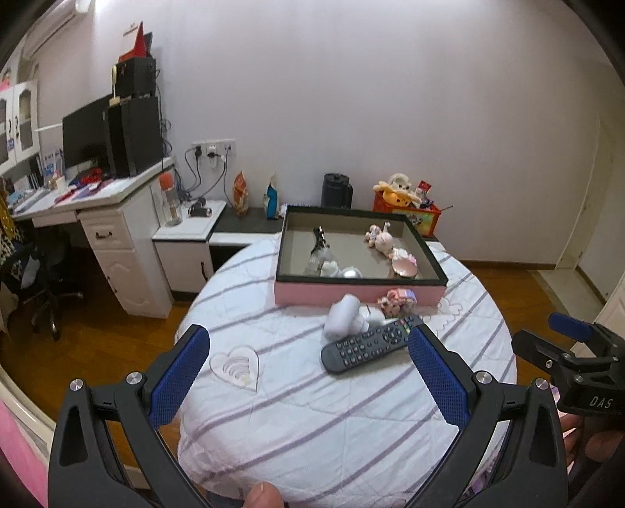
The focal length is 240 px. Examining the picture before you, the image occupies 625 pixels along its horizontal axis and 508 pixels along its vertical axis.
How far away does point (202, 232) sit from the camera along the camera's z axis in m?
1.035

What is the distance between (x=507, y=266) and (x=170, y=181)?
2.685 m

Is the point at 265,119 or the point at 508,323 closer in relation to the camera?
the point at 265,119

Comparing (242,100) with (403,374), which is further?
(242,100)

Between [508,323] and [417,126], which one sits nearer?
[417,126]

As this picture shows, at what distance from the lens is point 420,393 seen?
249 mm

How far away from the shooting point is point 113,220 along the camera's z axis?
2.455ft

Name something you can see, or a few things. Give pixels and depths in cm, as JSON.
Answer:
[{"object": "table", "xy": [352, 410], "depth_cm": 23.7}]

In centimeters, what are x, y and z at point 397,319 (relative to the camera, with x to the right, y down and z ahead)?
(14.1, 9.7, 34.8)

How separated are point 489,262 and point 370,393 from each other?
206.9 cm

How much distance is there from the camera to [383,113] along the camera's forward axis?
1045 millimetres

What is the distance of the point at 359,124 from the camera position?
108.6cm

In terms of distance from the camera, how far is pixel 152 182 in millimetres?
944

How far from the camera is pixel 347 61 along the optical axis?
0.881m

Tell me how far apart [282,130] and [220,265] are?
0.752 m

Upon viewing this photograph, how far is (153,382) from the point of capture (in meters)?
0.061

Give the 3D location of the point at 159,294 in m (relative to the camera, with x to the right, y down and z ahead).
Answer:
(-0.769, 0.199, 1.086)

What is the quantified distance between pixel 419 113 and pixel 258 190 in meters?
1.003
